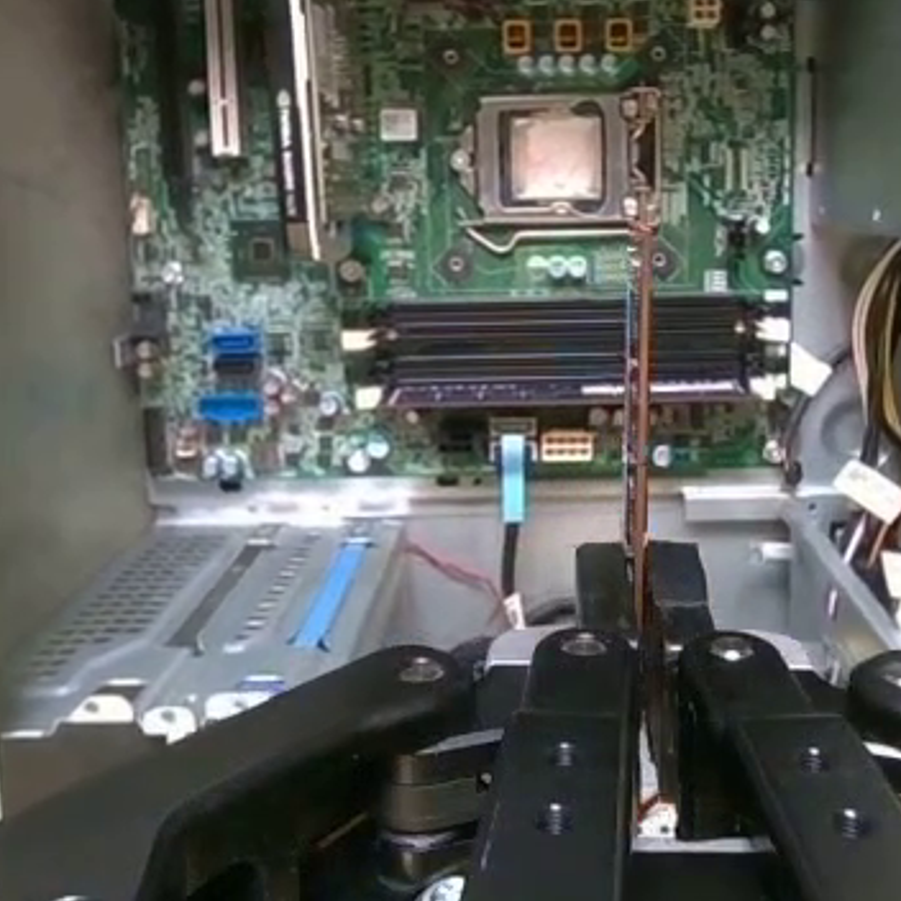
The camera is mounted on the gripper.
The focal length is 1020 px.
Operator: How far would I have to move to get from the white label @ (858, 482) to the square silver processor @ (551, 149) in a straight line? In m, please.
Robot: Somewhere around 0.163 meters.
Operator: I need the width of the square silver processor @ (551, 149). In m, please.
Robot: About 0.056 meters.
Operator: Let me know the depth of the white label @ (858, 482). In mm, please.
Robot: I'd estimate 364 millimeters.
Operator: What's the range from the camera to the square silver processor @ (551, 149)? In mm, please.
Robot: Around 366 millimeters.
